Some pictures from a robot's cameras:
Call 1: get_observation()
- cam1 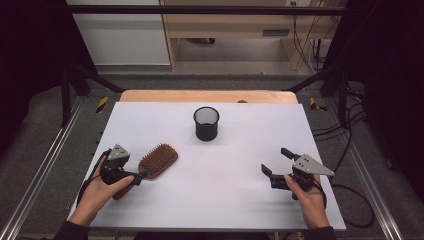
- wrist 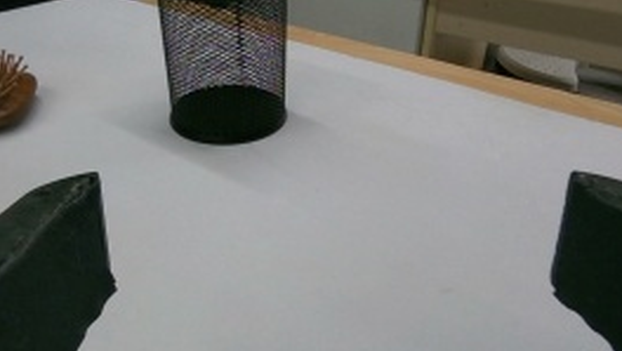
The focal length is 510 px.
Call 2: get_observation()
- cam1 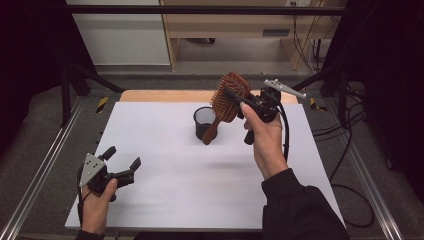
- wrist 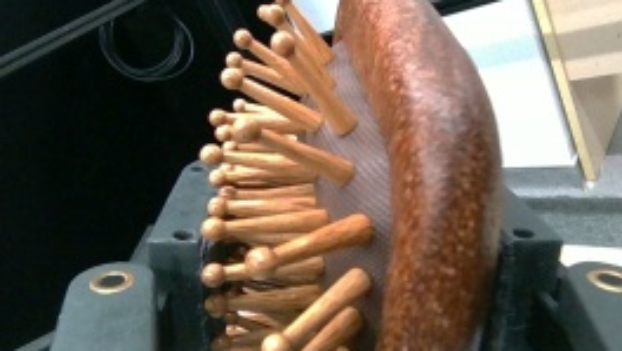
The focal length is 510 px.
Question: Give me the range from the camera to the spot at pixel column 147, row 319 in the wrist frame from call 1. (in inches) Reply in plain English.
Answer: The spot at pixel column 147, row 319 in the wrist frame from call 1 is at a depth of 8.2 inches.

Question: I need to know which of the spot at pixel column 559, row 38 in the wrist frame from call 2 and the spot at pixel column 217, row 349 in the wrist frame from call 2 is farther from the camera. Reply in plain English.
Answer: As for the spot at pixel column 559, row 38 in the wrist frame from call 2 and the spot at pixel column 217, row 349 in the wrist frame from call 2, the farther away is the spot at pixel column 559, row 38 in the wrist frame from call 2.

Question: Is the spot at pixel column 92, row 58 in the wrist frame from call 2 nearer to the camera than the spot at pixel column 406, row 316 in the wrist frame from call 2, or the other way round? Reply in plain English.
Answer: Looking at the spot at pixel column 406, row 316 in the wrist frame from call 2 and the spot at pixel column 92, row 58 in the wrist frame from call 2, the camera sits closer to the spot at pixel column 406, row 316 in the wrist frame from call 2.

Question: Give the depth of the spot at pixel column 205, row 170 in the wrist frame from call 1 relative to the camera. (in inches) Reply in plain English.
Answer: The camera sees the spot at pixel column 205, row 170 in the wrist frame from call 1 at a depth of 12.0 inches.

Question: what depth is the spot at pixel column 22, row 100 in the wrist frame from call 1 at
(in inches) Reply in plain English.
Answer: Looking through the camera, the spot at pixel column 22, row 100 in the wrist frame from call 1 is about 13.4 inches away.

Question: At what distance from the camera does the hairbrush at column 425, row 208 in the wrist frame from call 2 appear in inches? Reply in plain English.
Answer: The hairbrush at column 425, row 208 in the wrist frame from call 2 lies at roughly 2.6 inches from the camera.

